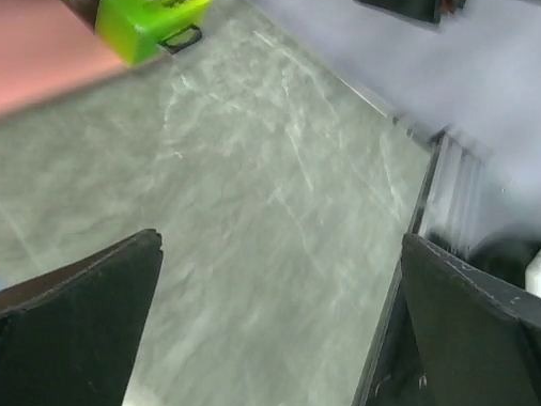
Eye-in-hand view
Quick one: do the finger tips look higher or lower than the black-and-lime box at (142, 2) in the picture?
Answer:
In the picture, the finger tips appear lower than the black-and-lime box at (142, 2).
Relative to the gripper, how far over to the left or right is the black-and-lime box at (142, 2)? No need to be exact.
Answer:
Probably 14 cm to the left.
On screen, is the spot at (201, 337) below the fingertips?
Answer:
Yes.
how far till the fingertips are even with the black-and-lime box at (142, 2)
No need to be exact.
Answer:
30 cm from the fingertips.
